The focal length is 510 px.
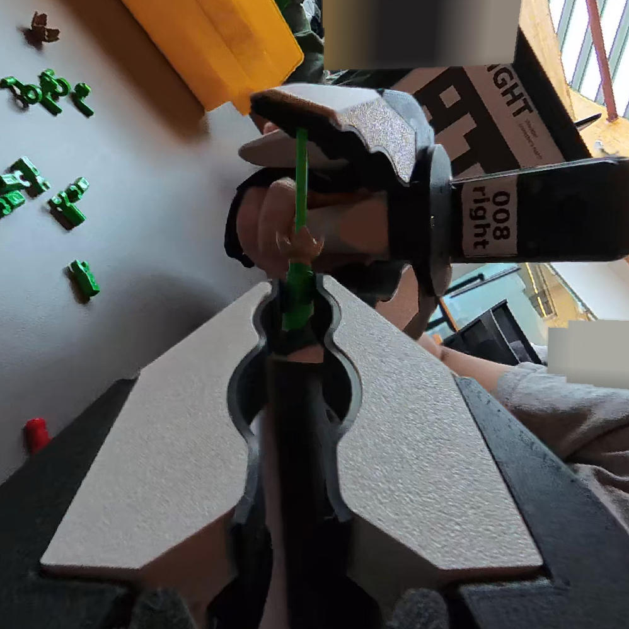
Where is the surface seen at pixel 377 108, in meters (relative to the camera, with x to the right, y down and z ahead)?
(0.021, -0.072, 0.180)

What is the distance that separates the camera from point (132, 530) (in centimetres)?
6.7

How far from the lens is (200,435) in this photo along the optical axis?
82 mm

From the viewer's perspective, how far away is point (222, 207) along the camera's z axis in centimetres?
38.7

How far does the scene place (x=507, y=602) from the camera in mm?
60

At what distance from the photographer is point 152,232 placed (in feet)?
0.863

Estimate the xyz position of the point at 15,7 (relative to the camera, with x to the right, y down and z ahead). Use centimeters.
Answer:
(-14.7, -15.0, 24.8)

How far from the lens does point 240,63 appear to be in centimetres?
44.3

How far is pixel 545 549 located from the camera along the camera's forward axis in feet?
0.217

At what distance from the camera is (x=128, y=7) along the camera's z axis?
0.402 m

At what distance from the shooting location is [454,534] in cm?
6.8
